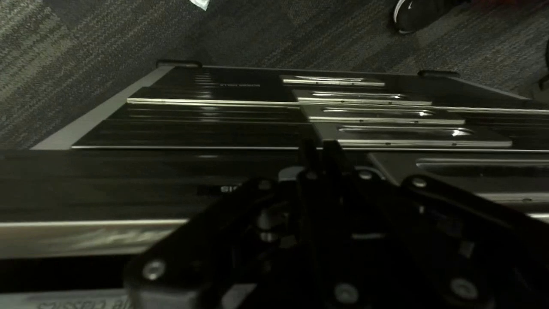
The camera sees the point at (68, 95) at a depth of 90.5 centimetres.
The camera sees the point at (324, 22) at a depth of 88.0 centimetres.
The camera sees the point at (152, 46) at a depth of 86.9 centimetres.
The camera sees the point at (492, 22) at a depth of 92.1 centimetres.
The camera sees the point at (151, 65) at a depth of 88.9 centimetres.
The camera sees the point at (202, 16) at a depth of 84.8 centimetres.
